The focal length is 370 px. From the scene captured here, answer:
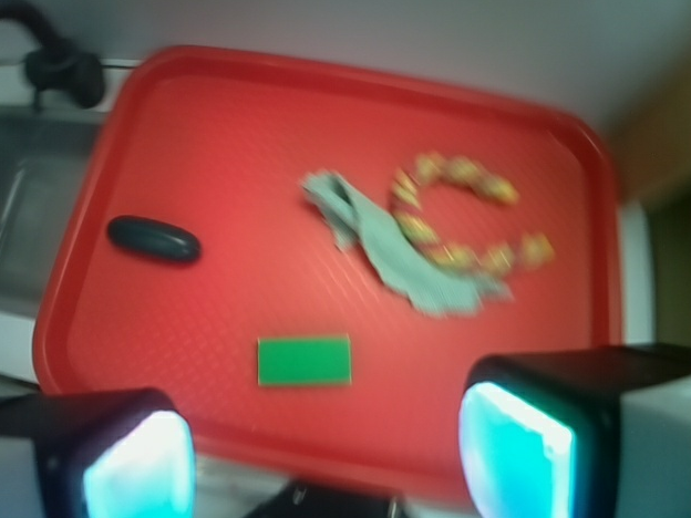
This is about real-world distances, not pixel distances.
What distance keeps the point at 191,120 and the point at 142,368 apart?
0.629ft

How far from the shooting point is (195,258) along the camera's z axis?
9.97 inches

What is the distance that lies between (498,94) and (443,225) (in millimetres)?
121

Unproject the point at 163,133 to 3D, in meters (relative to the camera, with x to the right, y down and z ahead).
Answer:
(-0.144, -0.100, 0.280)

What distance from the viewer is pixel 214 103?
11.31 inches

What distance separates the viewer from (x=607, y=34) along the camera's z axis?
238 mm

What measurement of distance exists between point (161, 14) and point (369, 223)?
22.7cm

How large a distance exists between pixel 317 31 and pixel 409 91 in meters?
0.08

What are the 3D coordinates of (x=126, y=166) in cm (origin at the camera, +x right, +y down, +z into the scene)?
(-17.0, -7.2, 27.2)

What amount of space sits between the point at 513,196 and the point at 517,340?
10.8cm

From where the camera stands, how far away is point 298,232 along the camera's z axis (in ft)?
0.88

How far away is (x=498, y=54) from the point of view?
0.878ft

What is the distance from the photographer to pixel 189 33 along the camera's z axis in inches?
10.86

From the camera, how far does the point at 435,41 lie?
0.27 m

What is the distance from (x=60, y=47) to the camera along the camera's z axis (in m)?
0.24

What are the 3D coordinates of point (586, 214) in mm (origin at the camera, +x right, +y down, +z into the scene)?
(192, -36, 288)

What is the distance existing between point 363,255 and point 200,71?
201mm

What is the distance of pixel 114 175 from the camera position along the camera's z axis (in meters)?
0.27
